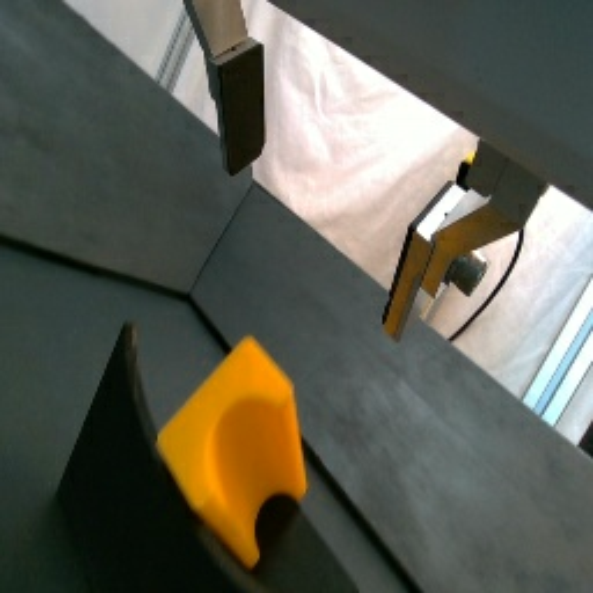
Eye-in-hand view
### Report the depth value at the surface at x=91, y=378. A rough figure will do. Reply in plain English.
About 25 cm from the camera.

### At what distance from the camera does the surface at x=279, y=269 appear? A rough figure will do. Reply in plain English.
Roughly 50 cm from the viewpoint.

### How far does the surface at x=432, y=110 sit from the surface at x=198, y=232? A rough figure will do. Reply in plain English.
Approximately 39 cm.

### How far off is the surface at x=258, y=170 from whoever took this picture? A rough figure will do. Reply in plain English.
It's 70 cm away.

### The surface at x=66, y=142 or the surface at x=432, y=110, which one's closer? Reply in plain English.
The surface at x=66, y=142 is closer to the camera.

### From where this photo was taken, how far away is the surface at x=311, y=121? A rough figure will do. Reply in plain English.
It's roughly 68 cm from the lens.

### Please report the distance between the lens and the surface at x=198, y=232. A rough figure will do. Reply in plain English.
It's roughly 49 cm from the lens.

